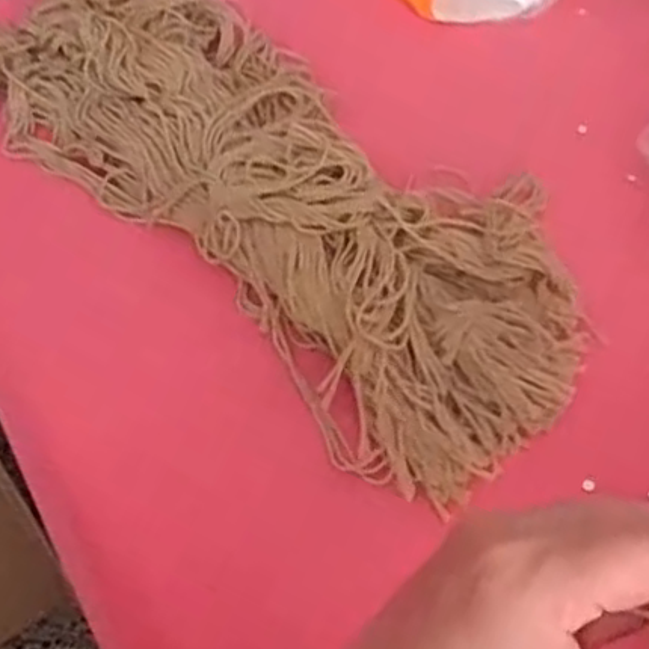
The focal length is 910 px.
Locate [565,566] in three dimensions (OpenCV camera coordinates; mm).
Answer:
(56, 57, 210)

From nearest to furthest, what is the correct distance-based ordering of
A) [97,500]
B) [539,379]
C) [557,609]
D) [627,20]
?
[557,609] → [539,379] → [97,500] → [627,20]

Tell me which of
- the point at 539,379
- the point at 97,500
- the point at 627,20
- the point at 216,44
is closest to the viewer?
the point at 539,379

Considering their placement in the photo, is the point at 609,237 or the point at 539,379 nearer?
the point at 539,379

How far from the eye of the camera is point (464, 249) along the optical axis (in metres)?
0.425

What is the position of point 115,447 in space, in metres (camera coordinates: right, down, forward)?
(-0.101, 0.059, 0.437)

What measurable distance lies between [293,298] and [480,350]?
0.289 ft

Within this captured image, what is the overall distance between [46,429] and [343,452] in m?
0.144

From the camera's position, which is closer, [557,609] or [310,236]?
[557,609]

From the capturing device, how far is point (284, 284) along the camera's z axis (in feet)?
1.386

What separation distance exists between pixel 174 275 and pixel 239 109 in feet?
0.313

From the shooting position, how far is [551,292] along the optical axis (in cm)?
42.7

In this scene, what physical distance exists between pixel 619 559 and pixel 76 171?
1.213ft

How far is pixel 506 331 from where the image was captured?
40.9cm

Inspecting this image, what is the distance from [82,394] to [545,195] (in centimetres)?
26.5

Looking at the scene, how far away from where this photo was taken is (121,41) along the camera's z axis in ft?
1.599

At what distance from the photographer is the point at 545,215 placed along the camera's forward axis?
49.5 cm

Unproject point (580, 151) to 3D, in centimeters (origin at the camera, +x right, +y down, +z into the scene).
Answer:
(14.5, -9.8, 52.4)

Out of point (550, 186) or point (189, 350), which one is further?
point (550, 186)

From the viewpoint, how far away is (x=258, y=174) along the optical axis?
0.440m

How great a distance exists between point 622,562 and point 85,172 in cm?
36.5

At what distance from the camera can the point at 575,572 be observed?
0.210 meters

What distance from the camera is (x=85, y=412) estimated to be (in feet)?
1.425
